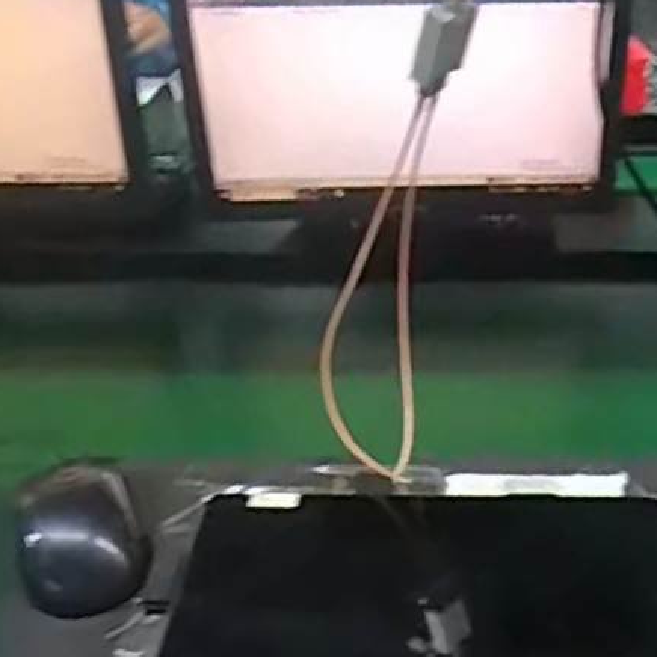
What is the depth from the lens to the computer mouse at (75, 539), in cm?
50.6
